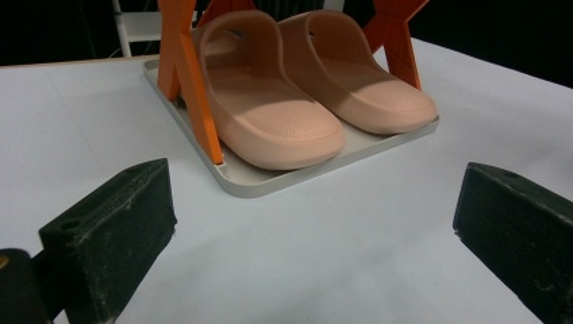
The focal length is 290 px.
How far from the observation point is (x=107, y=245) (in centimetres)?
6.0

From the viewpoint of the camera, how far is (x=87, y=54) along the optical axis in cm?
143.6

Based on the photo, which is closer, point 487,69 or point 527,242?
point 527,242

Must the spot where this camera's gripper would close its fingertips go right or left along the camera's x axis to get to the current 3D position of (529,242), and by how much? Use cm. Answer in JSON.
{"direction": "right", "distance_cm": 4.9}

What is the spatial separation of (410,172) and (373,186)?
0.042m

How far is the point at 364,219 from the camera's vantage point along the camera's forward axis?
0.192 metres

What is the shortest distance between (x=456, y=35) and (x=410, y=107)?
0.963m

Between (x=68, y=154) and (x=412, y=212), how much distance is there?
252mm

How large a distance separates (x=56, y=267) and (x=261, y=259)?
4.53 inches

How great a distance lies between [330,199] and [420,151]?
11.6cm

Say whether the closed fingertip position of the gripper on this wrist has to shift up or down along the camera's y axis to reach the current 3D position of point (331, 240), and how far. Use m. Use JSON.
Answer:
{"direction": "down", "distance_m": 0.040}

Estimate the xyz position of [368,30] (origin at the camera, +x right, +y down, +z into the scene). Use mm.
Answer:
(96, -156, 344)

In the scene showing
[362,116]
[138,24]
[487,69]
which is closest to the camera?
[362,116]

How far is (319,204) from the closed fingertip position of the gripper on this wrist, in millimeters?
90

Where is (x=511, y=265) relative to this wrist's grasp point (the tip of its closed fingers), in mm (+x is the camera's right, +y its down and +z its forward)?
(49, 19, -38)

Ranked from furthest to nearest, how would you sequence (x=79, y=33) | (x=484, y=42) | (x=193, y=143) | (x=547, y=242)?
(x=79, y=33), (x=484, y=42), (x=193, y=143), (x=547, y=242)

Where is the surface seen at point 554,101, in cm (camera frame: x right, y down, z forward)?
(37.3, -8.4, 40.5)

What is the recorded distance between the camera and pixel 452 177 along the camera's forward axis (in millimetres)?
239

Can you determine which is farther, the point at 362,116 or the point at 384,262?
the point at 362,116

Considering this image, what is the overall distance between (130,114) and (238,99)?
11.2 cm

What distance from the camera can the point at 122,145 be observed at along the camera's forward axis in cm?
23.0

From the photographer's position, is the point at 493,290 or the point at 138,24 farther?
the point at 138,24

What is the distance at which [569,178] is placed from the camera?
25.2 centimetres

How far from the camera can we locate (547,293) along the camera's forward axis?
0.219 ft

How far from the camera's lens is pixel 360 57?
1.056 feet

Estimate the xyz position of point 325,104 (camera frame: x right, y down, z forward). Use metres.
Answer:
(0.038, -0.058, 0.294)

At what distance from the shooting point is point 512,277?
75 millimetres
